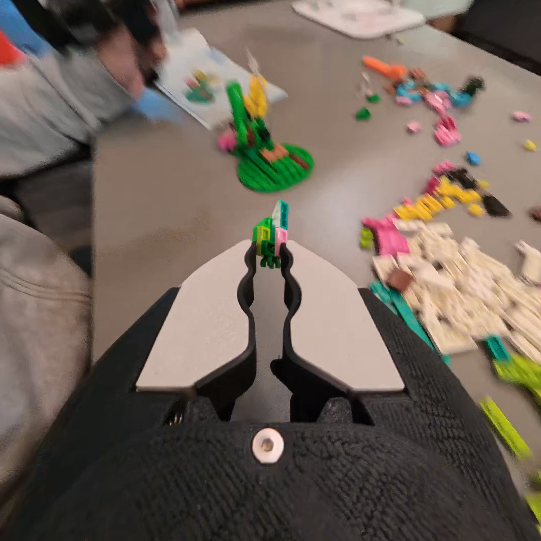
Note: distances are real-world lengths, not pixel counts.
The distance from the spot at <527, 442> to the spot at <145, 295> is 25 centimetres.
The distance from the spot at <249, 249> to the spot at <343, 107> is 31 centimetres.
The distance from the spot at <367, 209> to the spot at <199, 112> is 25 centimetres.
